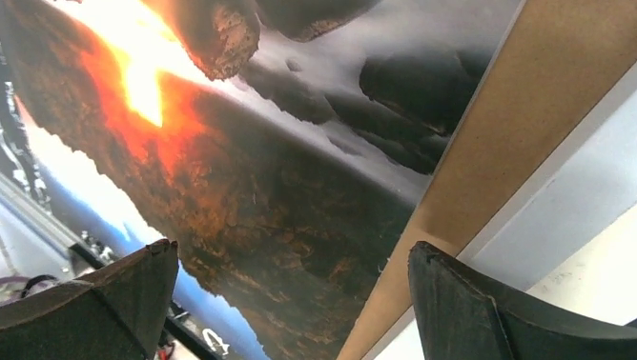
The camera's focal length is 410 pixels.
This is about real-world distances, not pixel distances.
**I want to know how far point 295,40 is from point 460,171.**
7.5cm

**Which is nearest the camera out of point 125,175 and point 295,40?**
point 295,40

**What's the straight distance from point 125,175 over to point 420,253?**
21.3cm

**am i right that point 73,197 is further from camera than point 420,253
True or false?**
true

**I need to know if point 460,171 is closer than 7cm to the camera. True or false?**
false

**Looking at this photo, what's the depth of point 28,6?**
23.9cm

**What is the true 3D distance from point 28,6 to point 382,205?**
23.5cm

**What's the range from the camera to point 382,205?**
16.8cm

